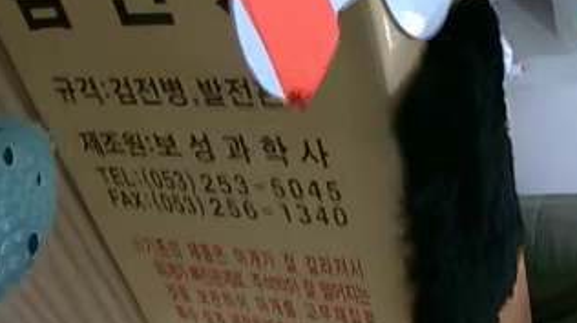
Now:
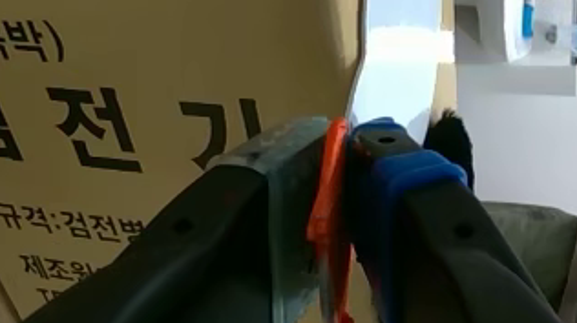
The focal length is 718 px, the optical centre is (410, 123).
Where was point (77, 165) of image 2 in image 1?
[119, 25]
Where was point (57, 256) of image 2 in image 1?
[110, 128]
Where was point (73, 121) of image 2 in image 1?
out of view
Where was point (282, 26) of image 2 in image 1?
out of view
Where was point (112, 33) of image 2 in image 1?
out of view
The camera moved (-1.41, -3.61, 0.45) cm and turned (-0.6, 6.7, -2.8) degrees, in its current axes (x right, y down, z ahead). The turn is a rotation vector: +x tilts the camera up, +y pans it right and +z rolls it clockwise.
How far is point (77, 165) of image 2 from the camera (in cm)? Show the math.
In image 1: (119, 25)
Lens distortion: small
With the camera's turn undone = (119, 25) rotated by (0.6, -6.7, 2.8) degrees = (21, -6)
Disparity in y = -6 - 165 = -171 px
Pixels from centre = -6 - 123 = -129 px
Depth = (focal length * move down - pixels from centre * move ahead) / disparity = (718 * (-3.61) - (-129) * 0.45) / (-171) = (-2591.98 - (-58.05)) / (-171) = -2533.93 / (-171) = 14.8 cm
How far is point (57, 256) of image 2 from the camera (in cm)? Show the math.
In image 1: (110, 128)
Lens distortion: small
With the camera's turn undone = (110, 128) rotated by (0.6, -6.7, 2.8) degrees = (6, 103)
Disparity in y = 103 - 256 = -153 px
Pixels from centre = 103 - 123 = -20 px
Depth = (focal length * move down - pixels from centre * move ahead) / disparity = (718 * (-3.61) - (-20) * 0.45) / (-153) = (-2591.98 - (-9)) / (-153) = -2582.98 / (-153) = 16.9 cm
